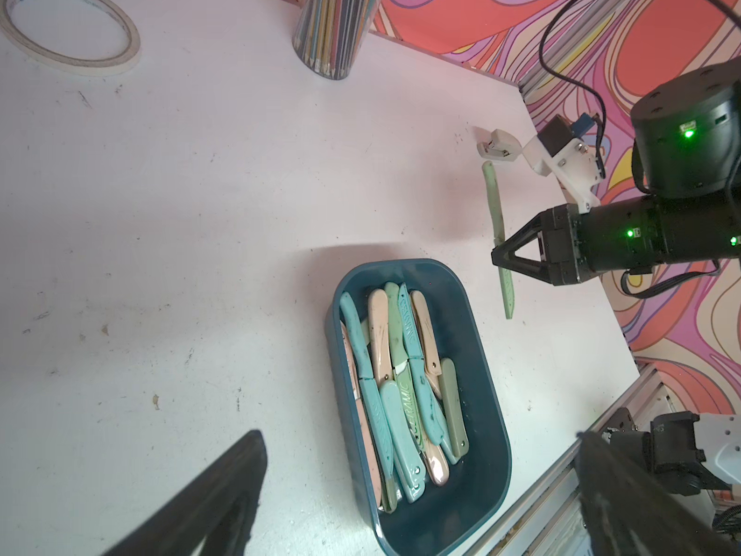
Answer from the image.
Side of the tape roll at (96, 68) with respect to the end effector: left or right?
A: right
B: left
B
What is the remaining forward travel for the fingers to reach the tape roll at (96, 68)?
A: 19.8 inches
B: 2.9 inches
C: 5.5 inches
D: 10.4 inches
D
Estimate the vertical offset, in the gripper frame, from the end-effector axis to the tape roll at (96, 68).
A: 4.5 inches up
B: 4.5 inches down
A
